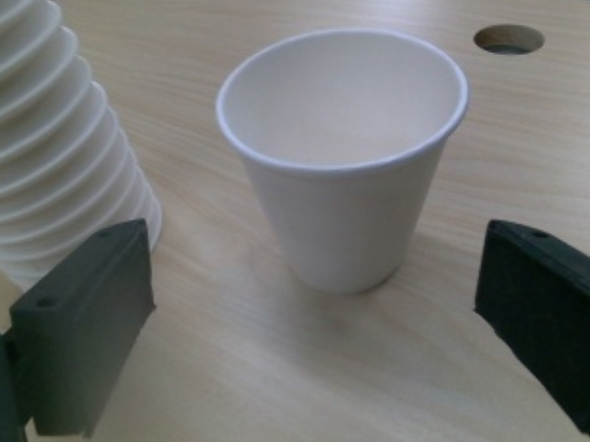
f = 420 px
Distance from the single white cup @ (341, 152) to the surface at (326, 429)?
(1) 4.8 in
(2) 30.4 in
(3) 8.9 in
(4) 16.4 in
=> (1) 4.8 in
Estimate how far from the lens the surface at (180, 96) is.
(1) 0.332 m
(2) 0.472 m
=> (1) 0.332 m
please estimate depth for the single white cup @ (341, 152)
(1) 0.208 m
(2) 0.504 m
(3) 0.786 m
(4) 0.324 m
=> (1) 0.208 m
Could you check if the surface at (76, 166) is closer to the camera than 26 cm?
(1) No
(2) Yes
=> (2) Yes
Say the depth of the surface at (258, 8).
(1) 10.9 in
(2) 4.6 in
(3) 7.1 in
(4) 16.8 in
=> (4) 16.8 in
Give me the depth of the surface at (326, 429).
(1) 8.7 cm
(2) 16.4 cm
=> (2) 16.4 cm
